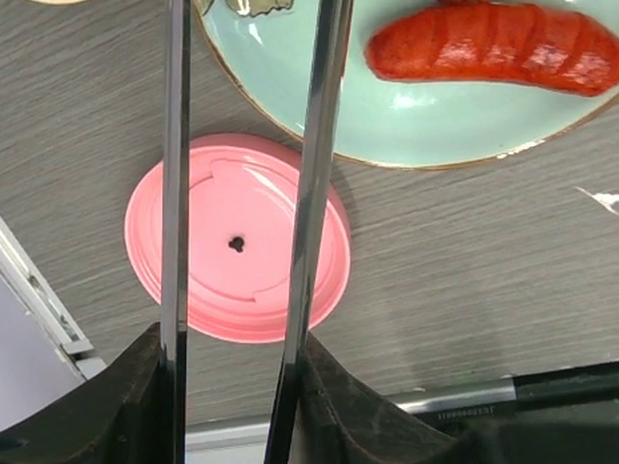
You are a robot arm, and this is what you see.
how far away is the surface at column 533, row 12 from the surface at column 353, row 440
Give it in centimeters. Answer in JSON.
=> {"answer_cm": 19.6}
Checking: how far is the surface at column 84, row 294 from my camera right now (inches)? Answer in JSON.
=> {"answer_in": 14.3}
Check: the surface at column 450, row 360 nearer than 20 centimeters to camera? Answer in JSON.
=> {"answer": false}
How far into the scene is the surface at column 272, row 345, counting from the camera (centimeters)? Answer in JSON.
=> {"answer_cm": 36.0}
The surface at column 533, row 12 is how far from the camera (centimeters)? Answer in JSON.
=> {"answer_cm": 22.1}
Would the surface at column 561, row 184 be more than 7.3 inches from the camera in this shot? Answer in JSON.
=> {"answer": true}
